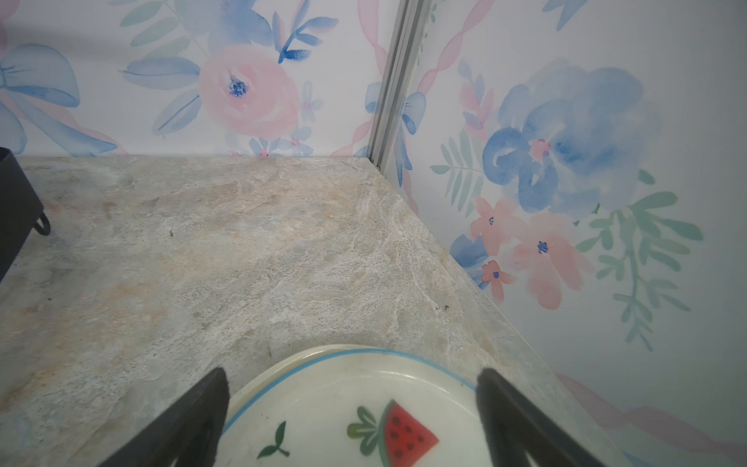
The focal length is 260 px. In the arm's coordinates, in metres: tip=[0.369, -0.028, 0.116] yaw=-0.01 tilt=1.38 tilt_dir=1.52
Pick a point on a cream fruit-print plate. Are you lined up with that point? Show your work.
Cream fruit-print plate: at (346, 404)
Spot straight below the gripper: (323, 457)
Gap right in the picture ≈ 0.012 m
Gap up in the picture ≈ 0.024 m
Picture right, in the arm's axes = (cos(yaw), sin(yaw)) = (cos(-0.01), sin(-0.01)) = (1.000, -0.010)
Picture up, in the arm's axes = (-sin(yaw), cos(yaw)) = (0.010, 1.000)
Move = gap right × picture right + gap up × picture up = 0.012 × (1.000, -0.010) + 0.024 × (0.010, 1.000) = (0.012, 0.024) m
New position = tip + move = (0.369, -0.028) + (0.012, 0.024) = (0.381, -0.004) m
Length of the move = √(0.012² + 0.024²) = 0.027 m
Lined up (within 0.02 m)? 0.027 ≥ 0.02, so no
